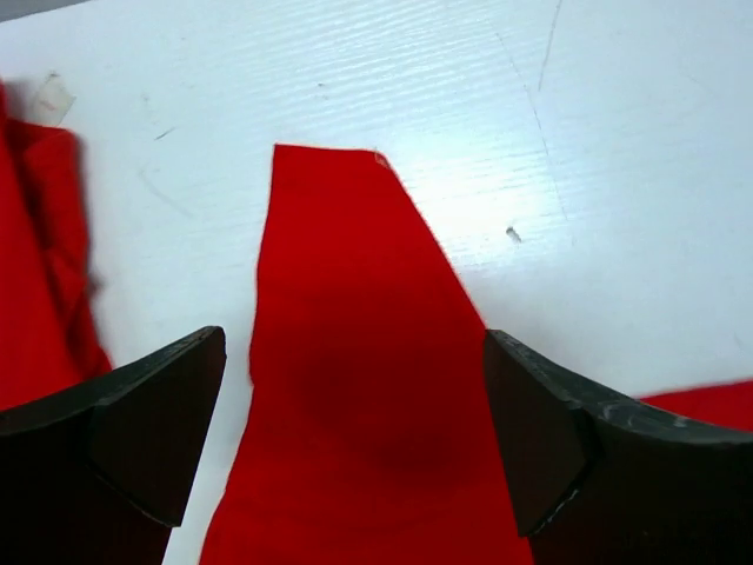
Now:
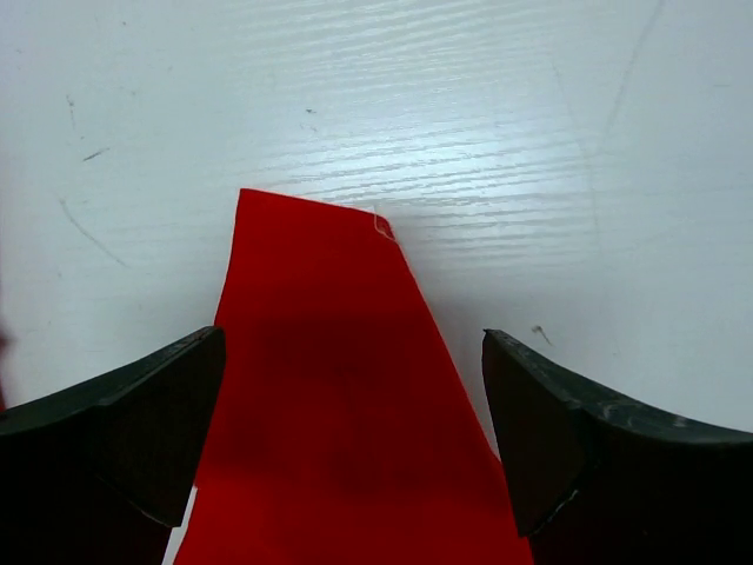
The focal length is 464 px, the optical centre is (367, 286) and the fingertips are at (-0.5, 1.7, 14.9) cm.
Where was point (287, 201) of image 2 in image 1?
[310, 151]
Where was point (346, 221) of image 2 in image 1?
[355, 161]
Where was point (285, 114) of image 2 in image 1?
[302, 89]
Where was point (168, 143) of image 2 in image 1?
[218, 119]
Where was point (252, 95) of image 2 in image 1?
[277, 79]
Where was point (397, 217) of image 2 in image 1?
[392, 152]
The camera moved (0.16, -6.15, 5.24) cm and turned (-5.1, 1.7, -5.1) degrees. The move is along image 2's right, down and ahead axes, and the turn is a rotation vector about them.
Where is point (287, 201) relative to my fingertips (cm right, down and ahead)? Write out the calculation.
Same point in image 1: (310, 151)
Lens distortion: small
Corrected for the turn = (310, 151) rotated by (5.1, -1.7, 5.1) degrees = (309, 99)
Disparity in y = 99 - 201 = -102 px
Pixels from centre = 99 - 286 = -187 px
Depth = (focal length * move down - pixels from centre * move ahead) / disparity = (464 * (-6.15) - (-187) * 5.24) / (-102) = (-2853.6 - (-979.88)) / (-102) = -1873.72 / (-102) = 18.4 cm
Right of the camera = (x - centre x) * depth / focal length = (287 - 367) * 18.4 / 464 = -3.2 cm
Down from the camera = (y - centre y) * depth / focal length = (201 - 286) * 18.4 / 464 = -3.4 cm
Offset = (right, down, depth) - fingertips = (-3.2, -3.4, 18.4) - (-0.5, 1.7, 14.9) = (-2.7, -5.1, 3.5) cm
Would closing now pinch that exact spot? no
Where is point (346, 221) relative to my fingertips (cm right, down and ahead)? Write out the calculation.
Same point in image 1: (355, 161)
Lens distortion: small
Corrected for the turn = (355, 161) rotated by (5.1, -1.7, 5.1) degrees = (354, 114)
Disparity in y = 114 - 221 = -107 px
Pixels from centre = 114 - 286 = -172 px
Depth = (focal length * move down - pixels from centre * move ahead) / disparity = (464 * (-6.15) - (-172) * 5.24) / (-107) = (-2853.6 - (-901.28)) / (-107) = -1952.32 / (-107) = 18.2 cm
Right of the camera = (x - centre x) * depth / focal length = (346 - 367) * 18.2 / 464 = -0.8 cm
Down from the camera = (y - centre y) * depth / focal length = (221 - 286) * 18.2 / 464 = -2.5 cm
Offset = (right, down, depth) - fingertips = (-0.8, -2.5, 18.2) - (-0.5, 1.7, 14.9) = (-0.3, -4.2, 3.3) cm
Would closing now pinch that exact spot? no
